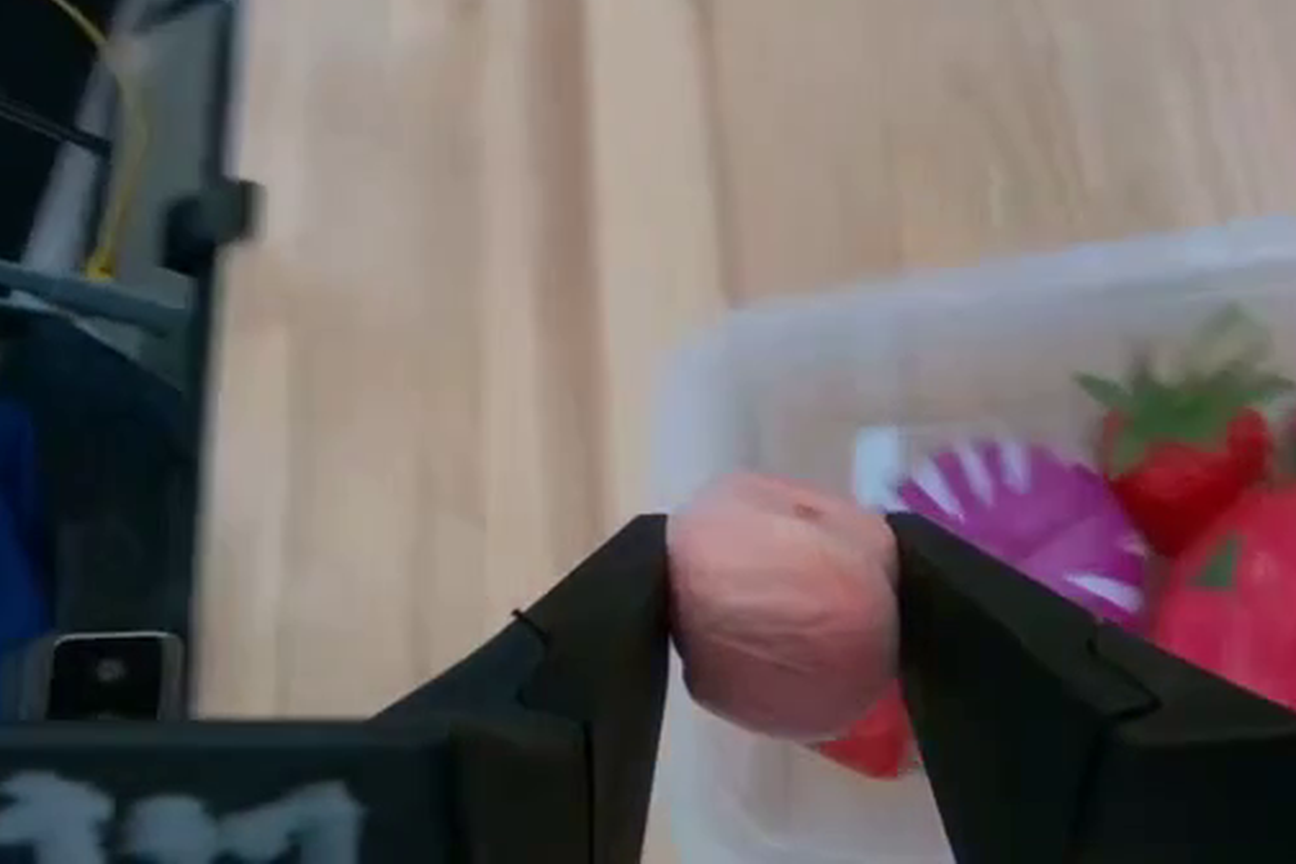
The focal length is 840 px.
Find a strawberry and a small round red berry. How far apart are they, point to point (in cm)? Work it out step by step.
Strawberry: at (1186, 453), depth ≈ 15.7 cm
Small round red berry: at (785, 613), depth ≈ 9.0 cm
Gap in the image plane ≈ 8.4 cm
Depth gap = 15.7 − 9.0 = 6.7 cm
Distance = √(gap in the image plane² + depth gap²) = √(8.4² + 6.7²) = 10.7 cm
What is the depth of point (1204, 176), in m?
0.197
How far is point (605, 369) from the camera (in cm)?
25.9
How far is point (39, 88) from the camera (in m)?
1.930
